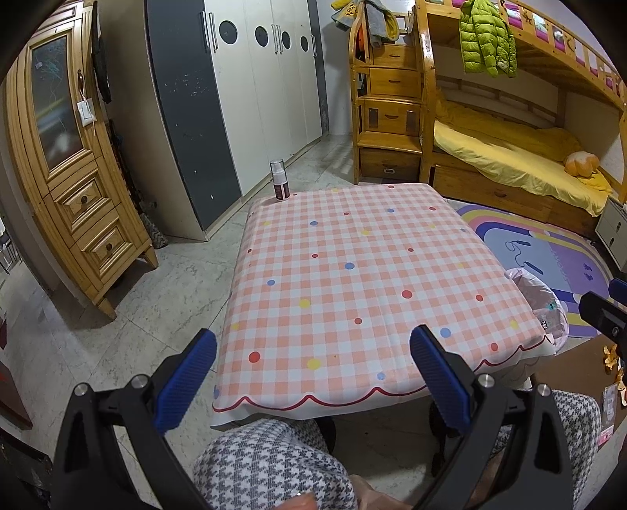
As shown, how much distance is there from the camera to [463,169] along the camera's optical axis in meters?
1.148

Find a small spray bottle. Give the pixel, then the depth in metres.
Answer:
[279, 181], 0.517 metres

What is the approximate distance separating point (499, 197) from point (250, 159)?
161.1cm

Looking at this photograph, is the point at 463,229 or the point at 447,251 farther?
the point at 463,229

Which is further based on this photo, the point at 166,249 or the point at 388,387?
the point at 166,249

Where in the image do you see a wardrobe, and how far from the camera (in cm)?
(243, 90), 112.2 cm

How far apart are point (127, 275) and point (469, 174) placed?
2083 millimetres

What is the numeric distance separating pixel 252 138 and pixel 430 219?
1322mm

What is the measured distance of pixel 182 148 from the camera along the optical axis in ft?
2.899

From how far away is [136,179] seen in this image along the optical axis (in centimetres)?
102.4

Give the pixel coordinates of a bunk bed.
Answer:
(510, 157)

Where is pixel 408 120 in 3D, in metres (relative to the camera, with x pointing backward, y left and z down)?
(-1.367, -0.665, -1.009)

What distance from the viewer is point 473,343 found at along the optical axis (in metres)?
0.240

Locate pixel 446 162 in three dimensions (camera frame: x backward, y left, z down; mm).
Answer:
(-1171, -788, -603)

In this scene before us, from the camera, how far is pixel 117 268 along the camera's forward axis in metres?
0.830

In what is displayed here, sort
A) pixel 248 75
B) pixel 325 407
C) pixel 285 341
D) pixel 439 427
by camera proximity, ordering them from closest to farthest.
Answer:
1. pixel 325 407
2. pixel 285 341
3. pixel 439 427
4. pixel 248 75

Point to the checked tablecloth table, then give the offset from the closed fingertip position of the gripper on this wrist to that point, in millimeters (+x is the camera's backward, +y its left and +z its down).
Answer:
[353, 275], offset (-221, -60, -20)

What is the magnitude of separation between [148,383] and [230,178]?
1374 millimetres

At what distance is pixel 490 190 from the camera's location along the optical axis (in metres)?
1.140

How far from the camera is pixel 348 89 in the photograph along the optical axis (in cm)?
218.2

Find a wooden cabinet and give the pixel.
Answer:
(67,169)

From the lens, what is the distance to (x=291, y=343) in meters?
0.279
